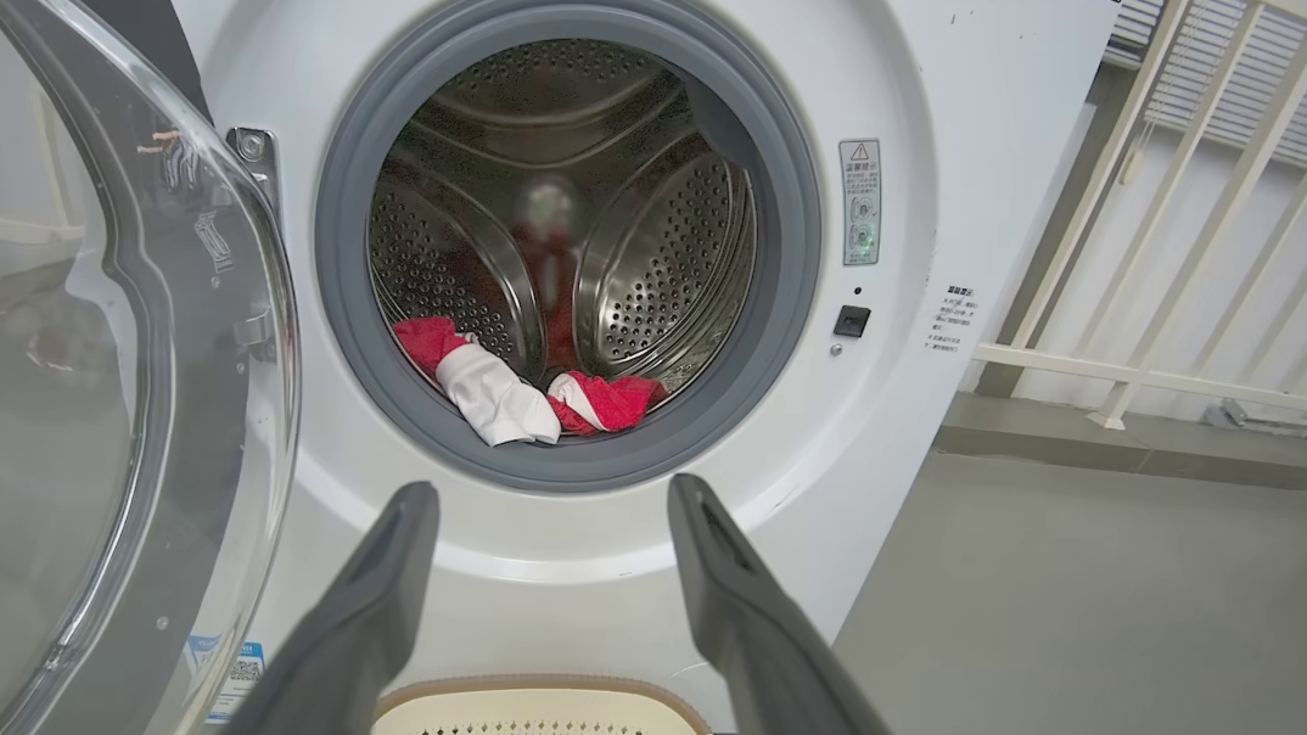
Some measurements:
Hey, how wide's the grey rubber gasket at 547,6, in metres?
Maybe 0.320 metres.

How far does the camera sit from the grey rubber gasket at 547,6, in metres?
Its depth is about 0.310 metres.

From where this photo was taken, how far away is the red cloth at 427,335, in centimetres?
Somewhere near 49.0 centimetres.

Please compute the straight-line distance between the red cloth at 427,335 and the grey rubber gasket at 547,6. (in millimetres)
Somewhere around 262 millimetres.

